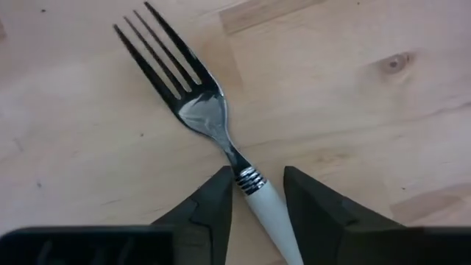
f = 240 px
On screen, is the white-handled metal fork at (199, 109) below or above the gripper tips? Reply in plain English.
The white-handled metal fork at (199, 109) appears above the gripper tips in the picture.

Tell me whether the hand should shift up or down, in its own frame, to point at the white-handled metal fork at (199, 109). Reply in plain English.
To aim directly at the white-handled metal fork at (199, 109), the end effector must shift, in its own frame, up.

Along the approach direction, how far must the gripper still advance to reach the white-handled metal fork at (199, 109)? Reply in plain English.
For the fingertips to be even with the white-handled metal fork at (199, 109), the arm must advance 0.6cm.

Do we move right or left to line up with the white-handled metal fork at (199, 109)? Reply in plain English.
The white-handled metal fork at (199, 109) is positioned to the gripper's left.

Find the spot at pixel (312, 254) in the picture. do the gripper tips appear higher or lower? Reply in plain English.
In the picture, the gripper tips appear higher than the spot at pixel (312, 254).

